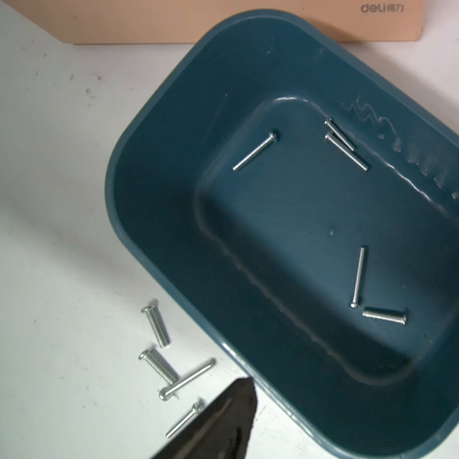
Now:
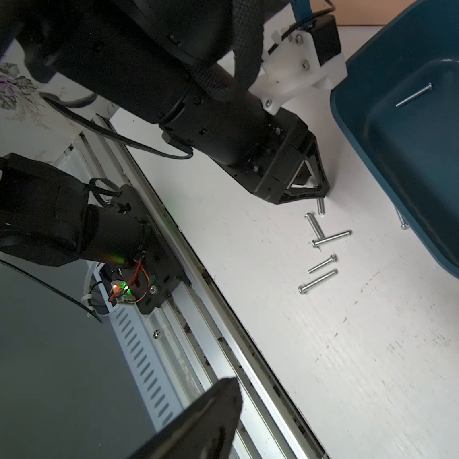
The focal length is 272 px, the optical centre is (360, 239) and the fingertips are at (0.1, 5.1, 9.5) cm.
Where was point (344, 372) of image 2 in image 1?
out of view
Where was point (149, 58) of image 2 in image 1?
out of view
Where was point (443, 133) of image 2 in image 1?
[305, 200]
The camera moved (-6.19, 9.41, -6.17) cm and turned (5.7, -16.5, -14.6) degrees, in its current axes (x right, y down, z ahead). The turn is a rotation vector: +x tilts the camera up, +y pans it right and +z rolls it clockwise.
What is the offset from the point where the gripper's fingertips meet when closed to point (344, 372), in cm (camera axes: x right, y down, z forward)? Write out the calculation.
In image 1: out of view, so can't triangulate
Depth ≈ 25.8 cm
Right of the camera ≈ -1.5 cm
Down from the camera ≈ 11.8 cm
Offset = (right, down, depth) − fingertips = (-1.5, 11.8, 25.8) − (0.1, 5.1, 9.5) = (-1.6, 6.7, 16.3) cm
Would the fingertips close on that exact spot? no
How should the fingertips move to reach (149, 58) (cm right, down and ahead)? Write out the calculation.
In image 1: out of view, so can't triangulate
Depth ≈ 14.8 cm
Right of the camera ≈ -11.6 cm
Down from the camera ≈ -9.2 cm
Offset = (right, down, depth) − fingertips = (-11.6, -9.2, 14.8) − (0.1, 5.1, 9.5) = (-11.7, -14.3, 5.3) cm
Would the fingertips close on that exact spot? no
